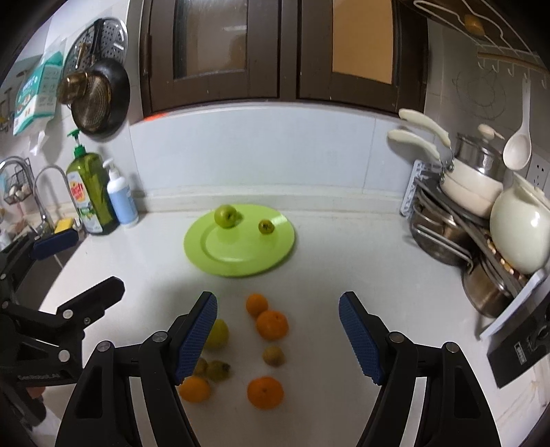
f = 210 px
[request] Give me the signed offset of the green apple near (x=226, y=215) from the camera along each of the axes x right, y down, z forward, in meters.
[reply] (-0.108, -0.044, 0.432)
